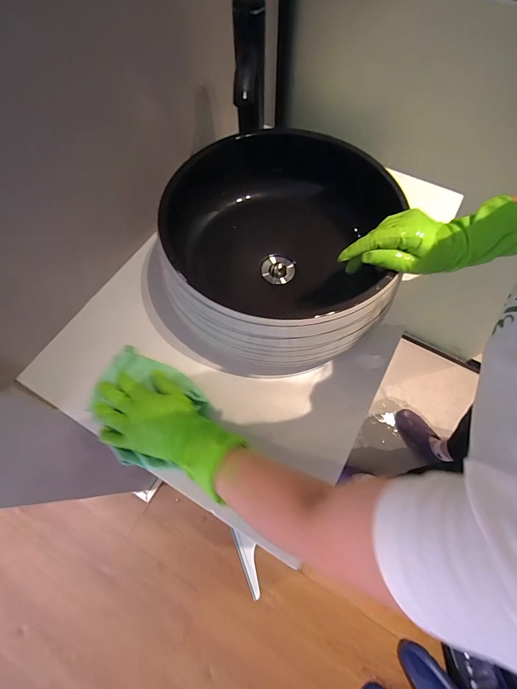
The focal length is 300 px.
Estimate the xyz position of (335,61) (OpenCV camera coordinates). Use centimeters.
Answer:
(21.3, -78.2, 82.3)

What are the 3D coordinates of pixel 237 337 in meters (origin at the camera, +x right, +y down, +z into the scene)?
(-0.028, -0.008, 0.387)

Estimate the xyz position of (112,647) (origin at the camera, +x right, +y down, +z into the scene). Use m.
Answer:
(-0.402, 0.833, 0.820)

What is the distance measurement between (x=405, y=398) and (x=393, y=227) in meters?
0.96

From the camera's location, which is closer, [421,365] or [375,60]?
[375,60]

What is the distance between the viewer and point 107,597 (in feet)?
2.85

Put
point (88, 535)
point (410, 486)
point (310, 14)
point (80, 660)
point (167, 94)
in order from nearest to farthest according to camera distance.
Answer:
point (410, 486), point (167, 94), point (310, 14), point (80, 660), point (88, 535)

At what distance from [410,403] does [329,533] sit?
3.421 feet

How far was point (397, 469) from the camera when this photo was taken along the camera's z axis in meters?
0.98

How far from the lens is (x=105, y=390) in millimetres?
445

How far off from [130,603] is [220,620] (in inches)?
10.38

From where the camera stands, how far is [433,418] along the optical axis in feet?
3.66

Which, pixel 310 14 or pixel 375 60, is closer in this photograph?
pixel 310 14

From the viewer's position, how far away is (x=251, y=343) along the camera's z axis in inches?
15.32

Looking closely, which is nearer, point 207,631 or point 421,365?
point 207,631

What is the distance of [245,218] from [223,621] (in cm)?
107.3

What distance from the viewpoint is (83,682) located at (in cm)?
78.5

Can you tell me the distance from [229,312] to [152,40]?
17.46 inches

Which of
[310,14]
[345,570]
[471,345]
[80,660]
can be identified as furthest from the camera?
[471,345]

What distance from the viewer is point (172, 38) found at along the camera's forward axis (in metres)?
0.47

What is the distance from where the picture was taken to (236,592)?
35.12 inches

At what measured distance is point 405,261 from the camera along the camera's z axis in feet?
1.18

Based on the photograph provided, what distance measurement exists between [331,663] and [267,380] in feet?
3.06
